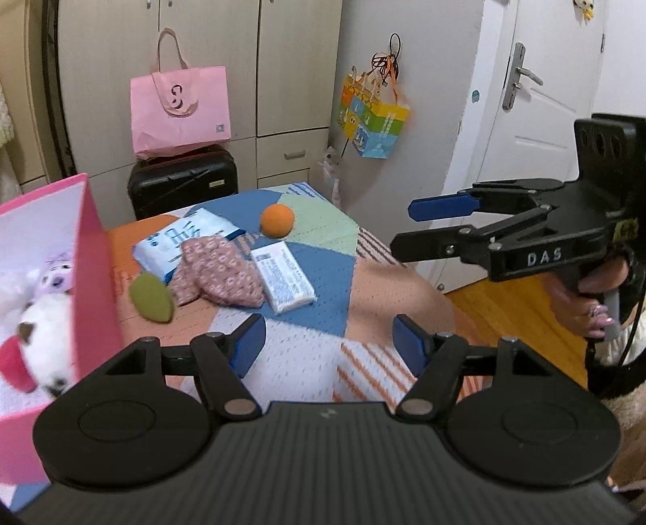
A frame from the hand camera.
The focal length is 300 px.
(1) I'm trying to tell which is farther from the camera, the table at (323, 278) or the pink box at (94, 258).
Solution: The table
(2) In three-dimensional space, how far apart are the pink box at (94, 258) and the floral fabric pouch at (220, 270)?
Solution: About 0.128 m
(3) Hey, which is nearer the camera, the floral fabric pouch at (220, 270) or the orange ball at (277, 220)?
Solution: The floral fabric pouch
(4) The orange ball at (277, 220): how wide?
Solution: About 0.043 m
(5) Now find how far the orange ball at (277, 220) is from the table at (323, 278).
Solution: About 0.093 m
